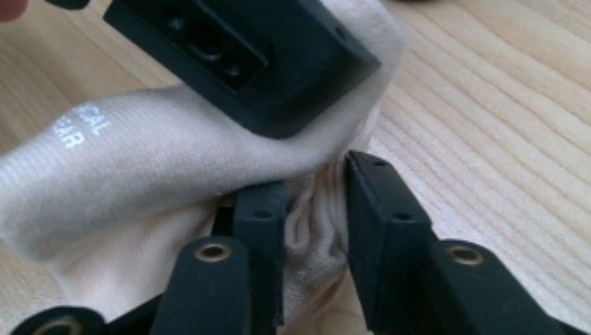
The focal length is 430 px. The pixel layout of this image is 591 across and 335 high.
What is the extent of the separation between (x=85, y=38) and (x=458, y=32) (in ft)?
0.427

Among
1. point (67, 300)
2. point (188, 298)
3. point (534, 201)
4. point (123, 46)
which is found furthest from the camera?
point (123, 46)

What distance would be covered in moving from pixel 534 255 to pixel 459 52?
70 mm

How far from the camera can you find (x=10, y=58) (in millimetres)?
144

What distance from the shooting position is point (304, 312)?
104 mm

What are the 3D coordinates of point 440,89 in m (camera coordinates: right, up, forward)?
(0.046, 0.025, 0.140)

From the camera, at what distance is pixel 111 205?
0.064m

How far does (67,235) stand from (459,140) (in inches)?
4.32

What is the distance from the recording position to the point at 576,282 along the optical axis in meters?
0.112

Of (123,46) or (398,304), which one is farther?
(123,46)

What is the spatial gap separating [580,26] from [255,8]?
0.141 meters

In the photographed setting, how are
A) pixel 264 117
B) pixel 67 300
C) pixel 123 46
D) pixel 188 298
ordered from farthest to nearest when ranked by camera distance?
pixel 123 46, pixel 67 300, pixel 264 117, pixel 188 298

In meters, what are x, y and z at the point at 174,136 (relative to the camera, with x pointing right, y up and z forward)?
(-0.019, 0.005, 0.067)

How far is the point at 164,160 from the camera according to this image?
0.066 m

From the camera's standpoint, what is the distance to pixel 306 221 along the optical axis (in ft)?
0.311

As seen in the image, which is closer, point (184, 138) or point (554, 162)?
point (184, 138)

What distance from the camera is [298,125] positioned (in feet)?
0.257

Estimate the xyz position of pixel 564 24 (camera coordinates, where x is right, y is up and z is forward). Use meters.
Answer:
(0.094, 0.050, 0.153)

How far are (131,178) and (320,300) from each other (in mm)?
58

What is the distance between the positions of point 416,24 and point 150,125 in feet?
0.382

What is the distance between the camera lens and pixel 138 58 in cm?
14.4

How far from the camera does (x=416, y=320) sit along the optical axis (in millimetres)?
68

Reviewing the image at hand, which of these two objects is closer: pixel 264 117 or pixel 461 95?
pixel 264 117
